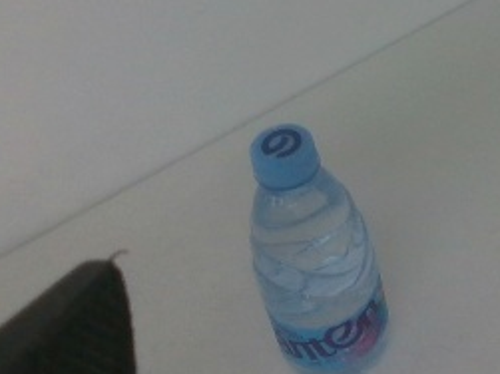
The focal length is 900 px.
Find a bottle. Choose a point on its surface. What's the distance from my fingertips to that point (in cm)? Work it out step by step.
Where the fingertips would meet: at (414, 309), depth ≈ 11.9 cm
Bottle: at (317, 269), depth ≈ 44.7 cm
Ahead = object depth − fingertip depth = 44.7 − 11.9 = 32.8 cm
Right of the fingertips ≈ -3.8 cm
Down from the fingertips ≈ 5.9 cm
Distance = √(ahead² + right² + down²) = √(32.8² + (-3.8)² + 5.9²) = 33.5 cm
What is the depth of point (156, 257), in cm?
61.8
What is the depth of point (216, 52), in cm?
66.0
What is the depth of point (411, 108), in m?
0.693
